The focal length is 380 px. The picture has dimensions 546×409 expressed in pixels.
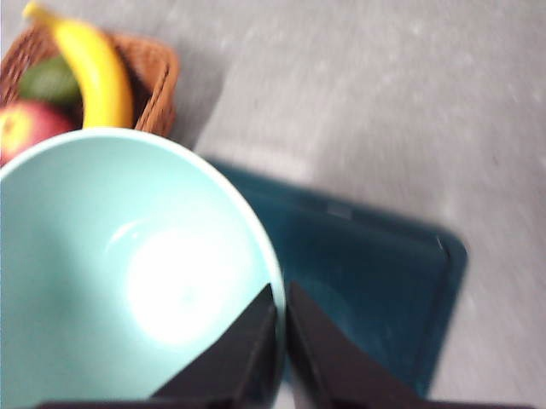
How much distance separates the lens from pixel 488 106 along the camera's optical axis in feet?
1.131

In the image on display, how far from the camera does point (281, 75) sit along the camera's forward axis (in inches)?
15.57

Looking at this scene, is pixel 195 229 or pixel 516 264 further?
pixel 516 264

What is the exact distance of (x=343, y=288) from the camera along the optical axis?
1.048 feet

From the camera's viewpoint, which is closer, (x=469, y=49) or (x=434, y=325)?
(x=434, y=325)

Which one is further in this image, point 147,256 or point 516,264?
point 516,264

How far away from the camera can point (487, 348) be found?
0.290 m

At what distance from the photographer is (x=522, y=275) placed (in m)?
0.300

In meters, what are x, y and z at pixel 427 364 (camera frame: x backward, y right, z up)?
(-0.289, 0.110, -0.120)

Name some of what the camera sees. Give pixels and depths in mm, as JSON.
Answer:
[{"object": "green fruit", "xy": [51, 81], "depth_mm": 354}]

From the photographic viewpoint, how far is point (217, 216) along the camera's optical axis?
0.510ft

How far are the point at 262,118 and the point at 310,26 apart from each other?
0.374ft

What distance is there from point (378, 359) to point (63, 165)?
0.259 metres

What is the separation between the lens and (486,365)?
0.287m

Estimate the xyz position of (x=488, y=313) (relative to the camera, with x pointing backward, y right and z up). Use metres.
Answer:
(-0.296, 0.160, -0.085)

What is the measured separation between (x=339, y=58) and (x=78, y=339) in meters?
0.338

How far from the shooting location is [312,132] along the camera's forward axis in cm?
37.0

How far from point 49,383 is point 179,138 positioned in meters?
0.285
